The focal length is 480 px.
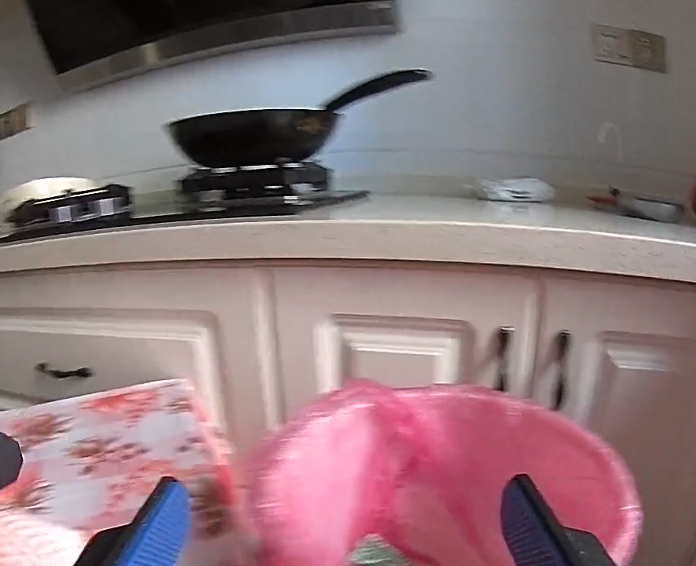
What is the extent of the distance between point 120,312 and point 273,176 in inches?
12.11

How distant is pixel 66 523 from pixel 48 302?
430 millimetres

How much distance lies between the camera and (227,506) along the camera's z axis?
356 millimetres

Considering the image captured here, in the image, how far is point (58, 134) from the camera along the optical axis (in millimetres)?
1233

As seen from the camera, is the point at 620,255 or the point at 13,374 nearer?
the point at 620,255

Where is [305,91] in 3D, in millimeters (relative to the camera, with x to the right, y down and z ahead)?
(-95, -444, 1052)

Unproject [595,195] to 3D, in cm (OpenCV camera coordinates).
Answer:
(51.0, -19.9, 90.9)

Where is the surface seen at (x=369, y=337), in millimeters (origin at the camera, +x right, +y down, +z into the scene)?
(25, 60, 539)

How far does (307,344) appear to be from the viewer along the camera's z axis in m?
0.555

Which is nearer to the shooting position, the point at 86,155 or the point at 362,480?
the point at 362,480

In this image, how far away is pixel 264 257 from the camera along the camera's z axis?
51.2 cm

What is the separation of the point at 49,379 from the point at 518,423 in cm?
71.9

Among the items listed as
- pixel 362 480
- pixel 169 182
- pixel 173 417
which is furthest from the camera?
pixel 169 182

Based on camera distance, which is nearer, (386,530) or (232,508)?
(232,508)

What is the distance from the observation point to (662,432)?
0.470 m

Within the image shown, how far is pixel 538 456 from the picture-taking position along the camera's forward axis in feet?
1.137

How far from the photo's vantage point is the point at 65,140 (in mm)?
1232

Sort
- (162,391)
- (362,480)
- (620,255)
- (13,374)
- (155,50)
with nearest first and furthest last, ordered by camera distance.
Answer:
(362,480), (620,255), (162,391), (13,374), (155,50)

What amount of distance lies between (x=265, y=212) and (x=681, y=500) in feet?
2.175

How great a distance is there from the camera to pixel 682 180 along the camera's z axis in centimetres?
88.6

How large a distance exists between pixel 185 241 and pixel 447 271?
29.0cm

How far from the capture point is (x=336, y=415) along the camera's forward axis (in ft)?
1.172

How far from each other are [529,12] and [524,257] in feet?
2.527
